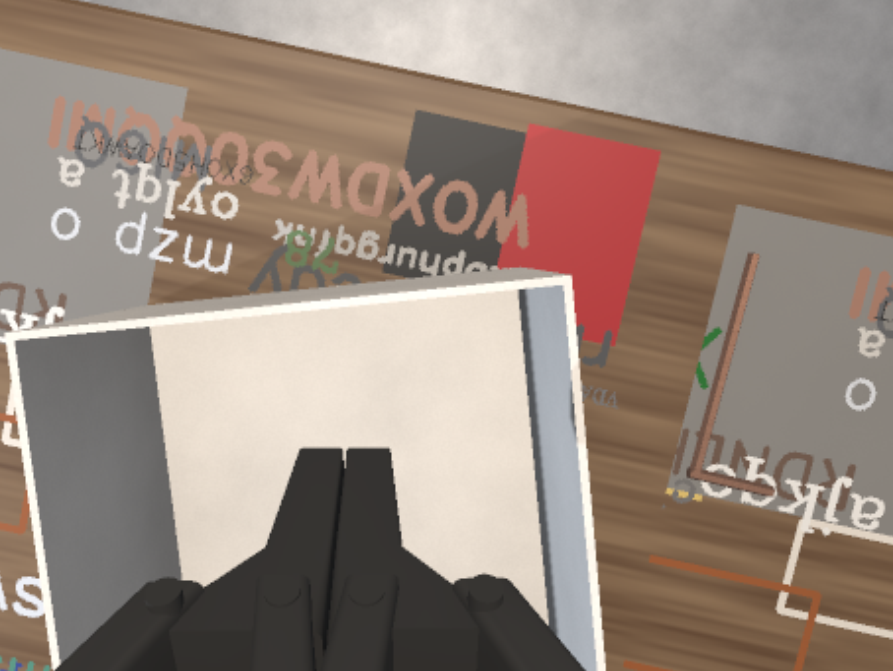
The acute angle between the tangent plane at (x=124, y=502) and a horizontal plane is 90 deg.
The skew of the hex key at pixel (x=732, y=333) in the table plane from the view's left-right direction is 77 deg.
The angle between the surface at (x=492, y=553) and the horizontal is 0 deg.
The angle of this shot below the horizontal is 83 deg.
